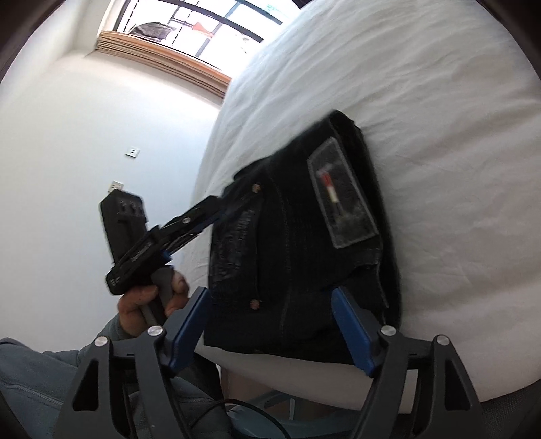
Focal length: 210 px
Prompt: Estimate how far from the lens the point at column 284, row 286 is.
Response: 0.169 m.

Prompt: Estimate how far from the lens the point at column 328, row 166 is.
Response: 0.149 m.

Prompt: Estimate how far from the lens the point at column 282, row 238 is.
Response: 0.183 m.

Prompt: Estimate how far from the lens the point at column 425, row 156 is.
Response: 0.112 m.

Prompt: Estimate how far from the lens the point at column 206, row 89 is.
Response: 1.733 m.

